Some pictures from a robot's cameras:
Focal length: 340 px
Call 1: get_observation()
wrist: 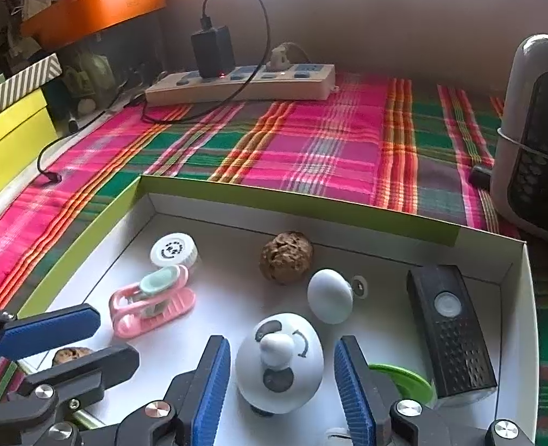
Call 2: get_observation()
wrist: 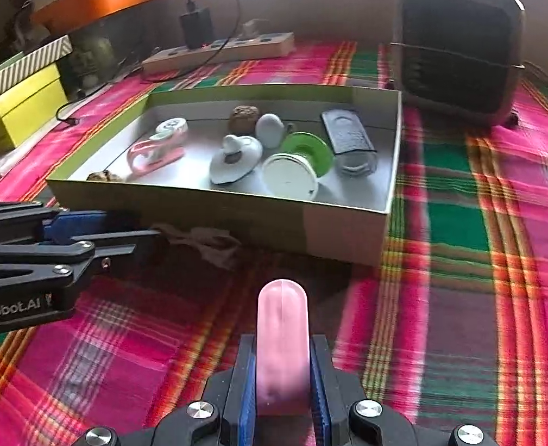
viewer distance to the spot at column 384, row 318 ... 5.5 inches
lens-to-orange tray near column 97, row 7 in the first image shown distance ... 14.7 inches
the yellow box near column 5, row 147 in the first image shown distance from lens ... 13.7 inches
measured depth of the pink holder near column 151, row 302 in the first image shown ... 6.1 inches
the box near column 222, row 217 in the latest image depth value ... 6.8 inches
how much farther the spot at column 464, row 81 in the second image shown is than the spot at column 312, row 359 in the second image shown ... 5.2 inches
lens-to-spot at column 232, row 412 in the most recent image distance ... 2.9 inches
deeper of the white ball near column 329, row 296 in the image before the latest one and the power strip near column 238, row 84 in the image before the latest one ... The power strip
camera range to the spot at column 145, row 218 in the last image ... 7.8 inches
